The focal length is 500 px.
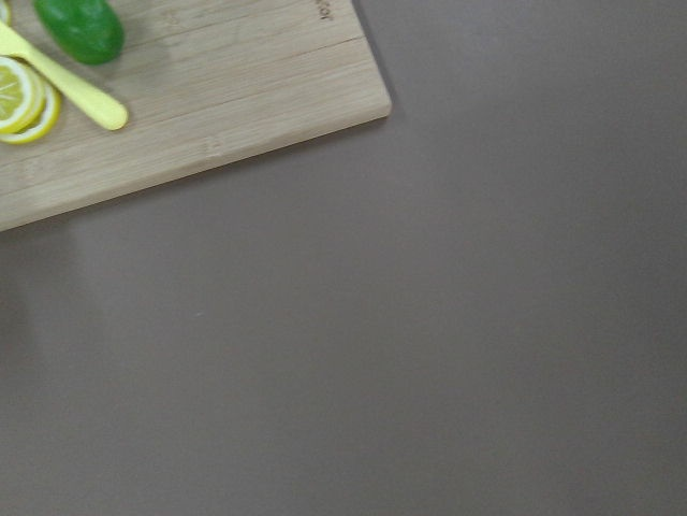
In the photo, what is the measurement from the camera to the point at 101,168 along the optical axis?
1.227 feet

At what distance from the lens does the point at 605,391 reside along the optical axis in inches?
14.70

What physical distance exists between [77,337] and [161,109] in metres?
0.182

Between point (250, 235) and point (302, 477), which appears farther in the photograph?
point (250, 235)

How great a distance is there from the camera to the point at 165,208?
38.5 centimetres

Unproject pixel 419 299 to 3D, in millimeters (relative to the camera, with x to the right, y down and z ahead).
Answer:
(57, 29, 381)

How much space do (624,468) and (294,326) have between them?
10.35 inches

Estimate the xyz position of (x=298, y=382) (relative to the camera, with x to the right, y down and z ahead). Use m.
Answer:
(-0.033, 0.089, 0.367)

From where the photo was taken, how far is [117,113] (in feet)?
1.224

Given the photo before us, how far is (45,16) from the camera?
1.150 ft

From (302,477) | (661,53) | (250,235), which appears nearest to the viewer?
(302,477)

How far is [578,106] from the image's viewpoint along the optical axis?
1.351ft

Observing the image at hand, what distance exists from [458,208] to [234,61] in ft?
0.690

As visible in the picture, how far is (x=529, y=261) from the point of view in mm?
389

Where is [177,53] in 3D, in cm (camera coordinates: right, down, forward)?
(-13.0, -16.3, 39.1)

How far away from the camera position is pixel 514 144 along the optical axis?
40.4 centimetres

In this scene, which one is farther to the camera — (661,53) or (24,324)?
(661,53)

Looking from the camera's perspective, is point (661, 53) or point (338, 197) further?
point (661, 53)

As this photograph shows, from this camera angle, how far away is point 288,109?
0.388 metres

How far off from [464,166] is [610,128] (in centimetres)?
12.8

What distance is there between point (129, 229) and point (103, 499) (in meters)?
0.194

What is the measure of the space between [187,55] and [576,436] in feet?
1.357

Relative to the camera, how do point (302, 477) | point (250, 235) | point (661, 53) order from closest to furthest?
1. point (302, 477)
2. point (250, 235)
3. point (661, 53)
